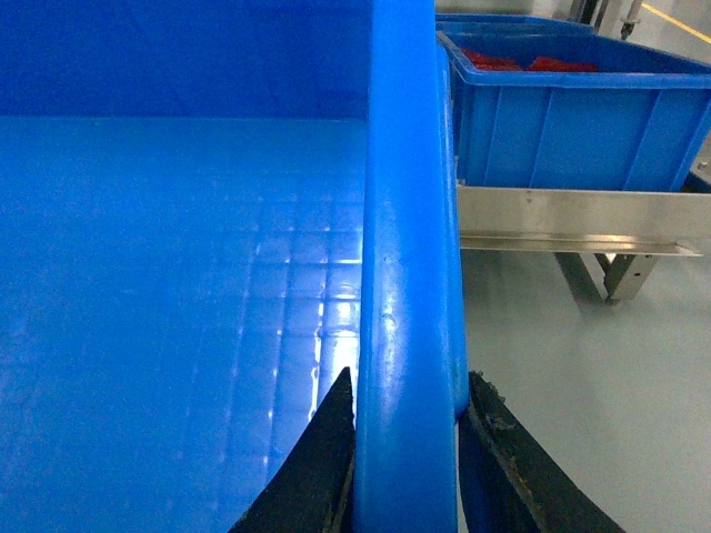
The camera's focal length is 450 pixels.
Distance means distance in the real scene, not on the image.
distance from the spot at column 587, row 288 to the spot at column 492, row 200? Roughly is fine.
approx 49 cm
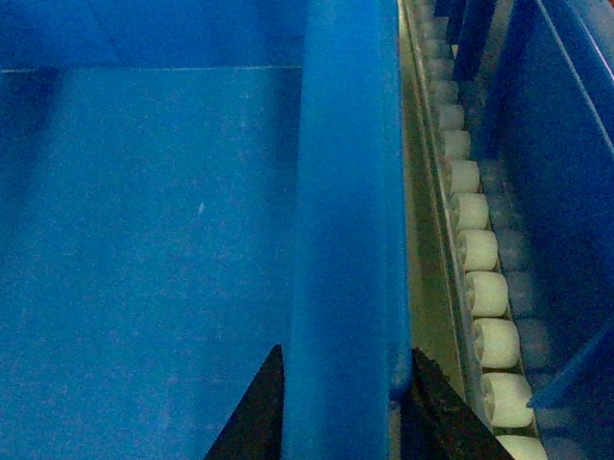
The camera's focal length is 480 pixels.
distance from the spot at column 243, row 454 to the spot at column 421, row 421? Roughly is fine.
approx 3 cm
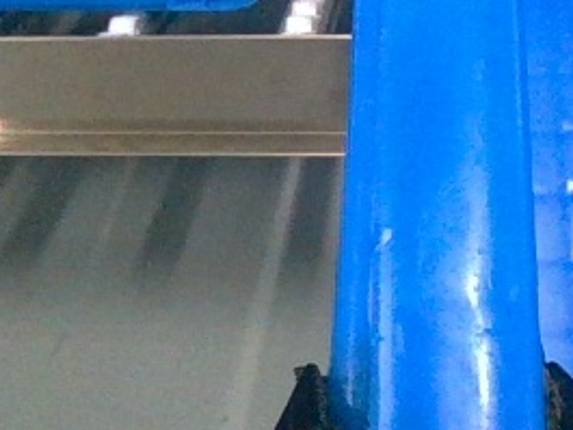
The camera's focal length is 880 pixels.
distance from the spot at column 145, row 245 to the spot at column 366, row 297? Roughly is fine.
approx 98 cm
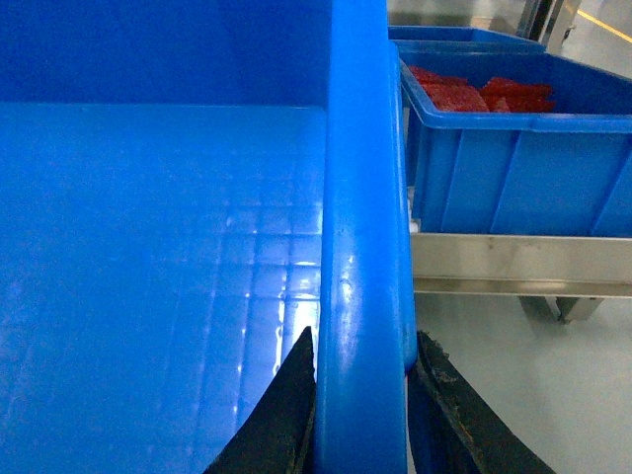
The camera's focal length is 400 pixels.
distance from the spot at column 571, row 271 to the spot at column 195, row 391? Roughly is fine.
approx 56 cm
